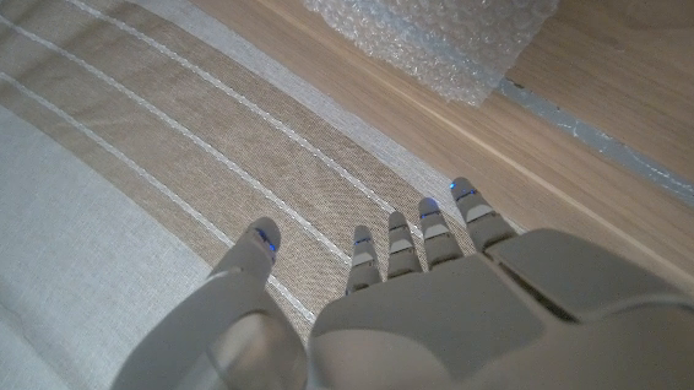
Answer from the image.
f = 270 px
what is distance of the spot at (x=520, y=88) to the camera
I'd say 19.7 cm.
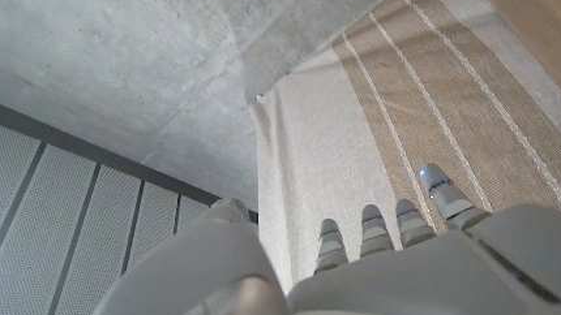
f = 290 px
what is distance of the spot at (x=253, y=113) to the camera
I'd say 127.2 cm.
